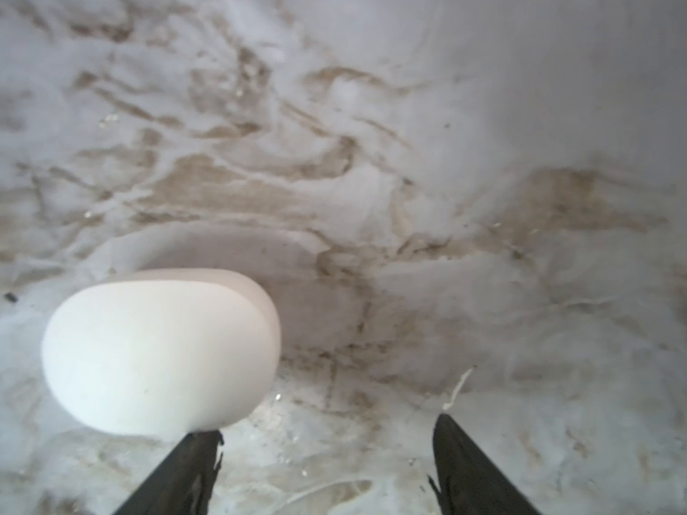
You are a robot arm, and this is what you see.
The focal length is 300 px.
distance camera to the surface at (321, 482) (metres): 0.115
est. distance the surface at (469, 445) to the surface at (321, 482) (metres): 0.065
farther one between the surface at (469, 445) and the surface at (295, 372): surface at (295, 372)
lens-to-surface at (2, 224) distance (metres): 0.088
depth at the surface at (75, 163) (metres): 0.088
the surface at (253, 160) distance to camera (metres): 0.095
